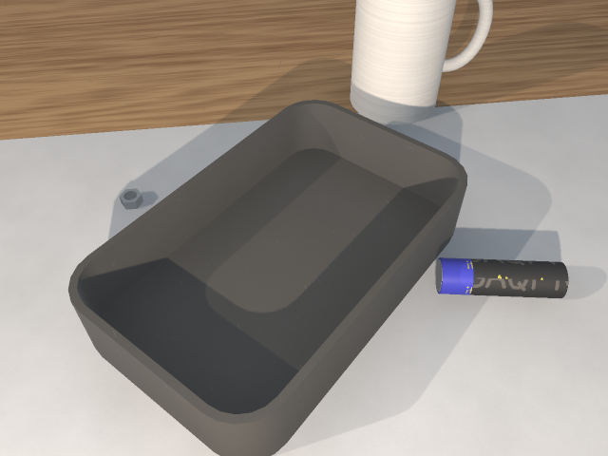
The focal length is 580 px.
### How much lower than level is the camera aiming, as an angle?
48°

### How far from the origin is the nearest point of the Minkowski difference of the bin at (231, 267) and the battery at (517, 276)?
0.5 centimeters

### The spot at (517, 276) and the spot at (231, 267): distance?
16.5 centimeters

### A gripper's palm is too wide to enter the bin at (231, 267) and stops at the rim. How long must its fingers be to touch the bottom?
3.9 centimeters

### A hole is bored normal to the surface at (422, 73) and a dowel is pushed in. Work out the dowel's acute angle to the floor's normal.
90°

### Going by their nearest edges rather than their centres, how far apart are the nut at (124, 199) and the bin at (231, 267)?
4.6 centimeters

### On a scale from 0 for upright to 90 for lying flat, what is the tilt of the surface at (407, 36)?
0°

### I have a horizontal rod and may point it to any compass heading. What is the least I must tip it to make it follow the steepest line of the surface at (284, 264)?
0°

